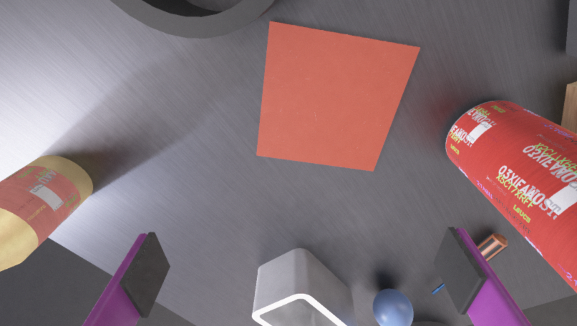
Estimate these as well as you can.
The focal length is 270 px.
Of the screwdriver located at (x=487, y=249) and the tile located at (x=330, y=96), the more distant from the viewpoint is the screwdriver.
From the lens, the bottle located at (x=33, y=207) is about 0.174 metres away.
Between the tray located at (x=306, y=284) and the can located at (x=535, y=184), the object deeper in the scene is the tray.
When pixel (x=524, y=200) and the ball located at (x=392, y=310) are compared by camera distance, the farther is the ball located at (x=392, y=310).
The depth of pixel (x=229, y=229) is 0.247 metres.
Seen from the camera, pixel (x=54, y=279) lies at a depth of 1.674 metres.
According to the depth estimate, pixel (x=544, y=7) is 0.147 metres from the camera.
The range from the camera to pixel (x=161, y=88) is 0.177 metres.
